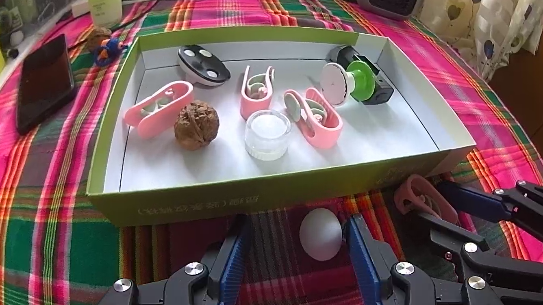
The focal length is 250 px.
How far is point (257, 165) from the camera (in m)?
0.148
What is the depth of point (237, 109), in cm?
17.3
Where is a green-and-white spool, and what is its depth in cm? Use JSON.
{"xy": [345, 82], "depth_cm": 17.1}
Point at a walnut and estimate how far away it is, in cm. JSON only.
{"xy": [197, 130], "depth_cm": 13.1}
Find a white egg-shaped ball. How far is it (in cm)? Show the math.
Location: (322, 234)
Opposite edges: (318, 207), (323, 261)
Span in pixels = sqrt((323 - 318)^2 + (261 - 207)^2) = 54 px
Physical span: about 2.8 cm
Depth = focal length * physical span / span in pixels = 250 * 2.8 / 54 = 13.0 cm
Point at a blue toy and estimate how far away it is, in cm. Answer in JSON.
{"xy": [107, 49], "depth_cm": 17.4}
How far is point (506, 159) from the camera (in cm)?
21.5
